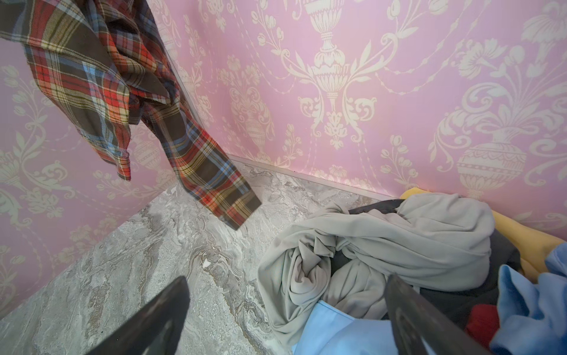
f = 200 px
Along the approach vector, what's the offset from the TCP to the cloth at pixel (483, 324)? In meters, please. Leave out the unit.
0.054

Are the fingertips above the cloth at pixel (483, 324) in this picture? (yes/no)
yes

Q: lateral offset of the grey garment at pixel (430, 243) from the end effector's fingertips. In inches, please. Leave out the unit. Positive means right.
7.6

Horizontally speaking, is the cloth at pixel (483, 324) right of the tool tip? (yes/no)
yes

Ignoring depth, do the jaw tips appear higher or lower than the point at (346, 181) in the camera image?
lower

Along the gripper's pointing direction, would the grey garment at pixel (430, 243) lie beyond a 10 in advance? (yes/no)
no

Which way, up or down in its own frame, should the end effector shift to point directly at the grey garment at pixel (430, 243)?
down

